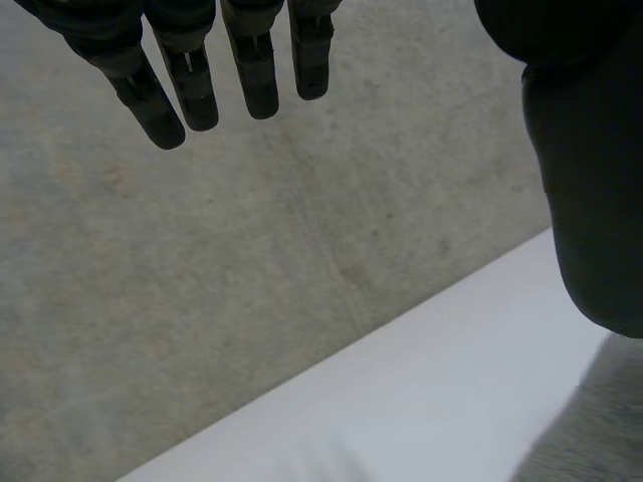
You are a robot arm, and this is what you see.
Q1. What's the depth of the surface at (493, 393) in this frame?
A1. About 15 inches.

Q2. Is the surface at (386, 461) farther from the camera than the surface at (329, 187)? (Y/N)
A2. N.

Q3. farther from camera: the surface at (319, 215) than the surface at (433, 467)? (Y/N)
A3. Y.

Q4. What's the camera's distance to the surface at (217, 91)?
A4. About 25 inches.

Q5. distance camera the surface at (303, 164)
A5. About 26 inches.

Q6. How far from the surface at (433, 467) is the surface at (386, 461)?
A6. About 2 inches.

